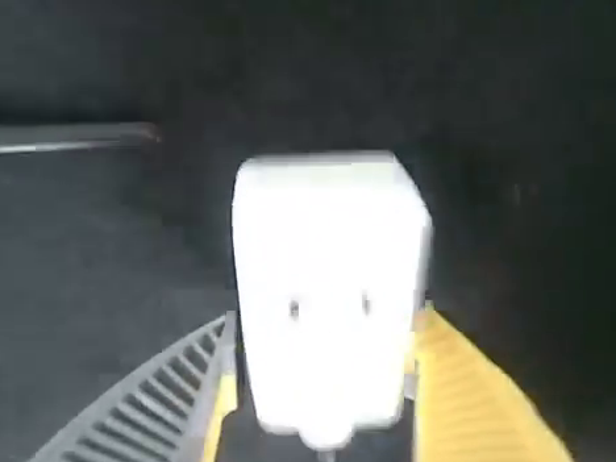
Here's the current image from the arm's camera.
[INFO] the spot at [359, 103] observed depth (metres): 0.12
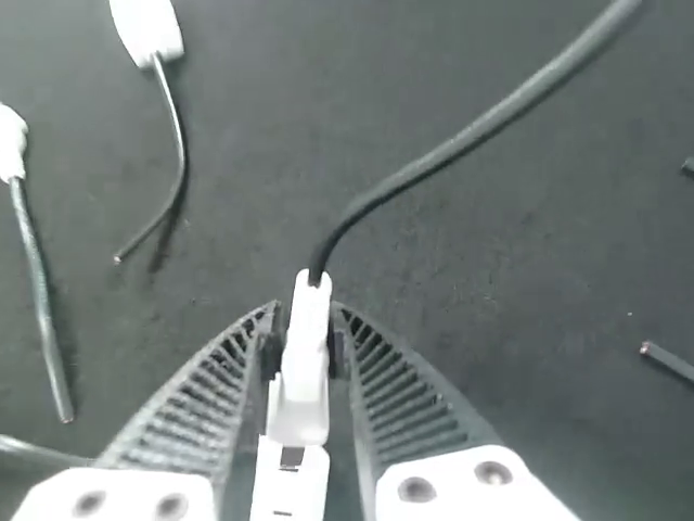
[INFO] the held plug located at [304, 368] observed depth (metres): 0.12
